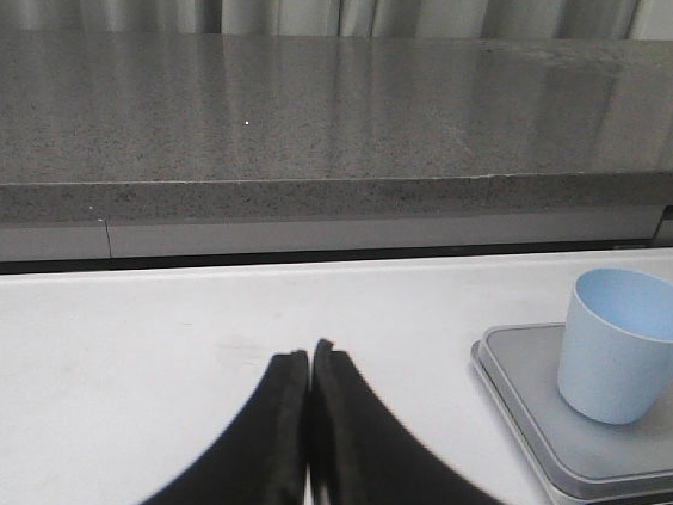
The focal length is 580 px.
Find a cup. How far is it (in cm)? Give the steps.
Pixel: (635, 318)
Edges: (613, 423), (638, 272)
Span in the image = √((638 − 613)² + (423 − 272)²) = 153 px
Physical span ≈ 9.9 cm
Distance = focal length × physical span ÷ span in the image = 580 × 9.9 ÷ 153 = 37.5 cm
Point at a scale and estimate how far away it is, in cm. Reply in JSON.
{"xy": [613, 479], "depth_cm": 35.5}
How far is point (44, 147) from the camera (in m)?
0.588
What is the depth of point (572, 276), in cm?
60.4
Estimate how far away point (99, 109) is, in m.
0.688
